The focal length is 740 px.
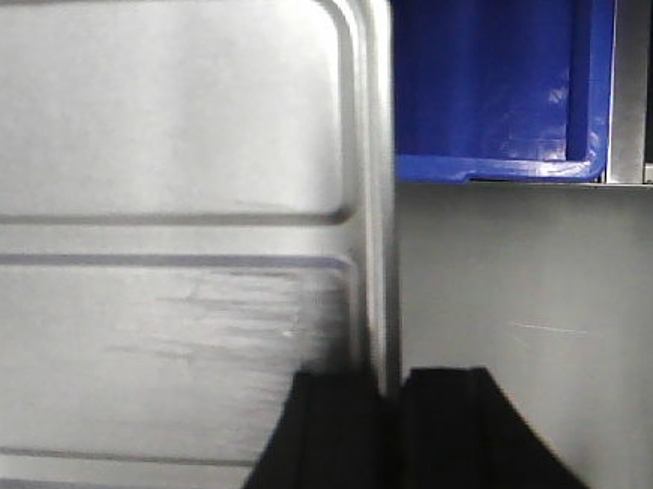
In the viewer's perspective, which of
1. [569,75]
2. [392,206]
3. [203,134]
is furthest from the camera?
[569,75]

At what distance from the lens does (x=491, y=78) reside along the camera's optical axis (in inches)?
31.24

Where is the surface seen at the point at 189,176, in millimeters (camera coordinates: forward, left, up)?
(98, 18, 9)

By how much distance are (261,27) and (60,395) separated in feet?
0.204

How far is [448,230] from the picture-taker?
2.896ft

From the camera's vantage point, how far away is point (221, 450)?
0.107m

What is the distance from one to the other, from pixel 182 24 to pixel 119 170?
0.024m

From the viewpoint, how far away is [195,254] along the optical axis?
0.329 ft

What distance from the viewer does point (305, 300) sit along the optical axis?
0.325ft

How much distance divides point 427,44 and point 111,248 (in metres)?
0.747

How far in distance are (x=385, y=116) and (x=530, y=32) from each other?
71.7 centimetres

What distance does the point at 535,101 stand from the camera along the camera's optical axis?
78.9cm

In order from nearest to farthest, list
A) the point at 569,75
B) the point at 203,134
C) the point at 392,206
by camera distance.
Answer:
the point at 203,134 → the point at 392,206 → the point at 569,75

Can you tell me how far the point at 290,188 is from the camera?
0.311 feet

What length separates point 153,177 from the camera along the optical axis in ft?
0.330

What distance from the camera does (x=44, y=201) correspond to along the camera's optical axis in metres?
0.110

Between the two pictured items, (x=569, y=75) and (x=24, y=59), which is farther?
(x=569, y=75)

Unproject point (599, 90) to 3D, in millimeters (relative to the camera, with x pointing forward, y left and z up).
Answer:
(704, -266, 150)

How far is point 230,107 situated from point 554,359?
2.941 ft

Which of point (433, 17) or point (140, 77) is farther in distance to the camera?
point (433, 17)

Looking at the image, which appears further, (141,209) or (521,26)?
(521,26)

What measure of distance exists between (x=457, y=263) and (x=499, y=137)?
0.547ft

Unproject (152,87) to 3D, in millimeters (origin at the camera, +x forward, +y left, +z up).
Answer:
(101, 23, 21)
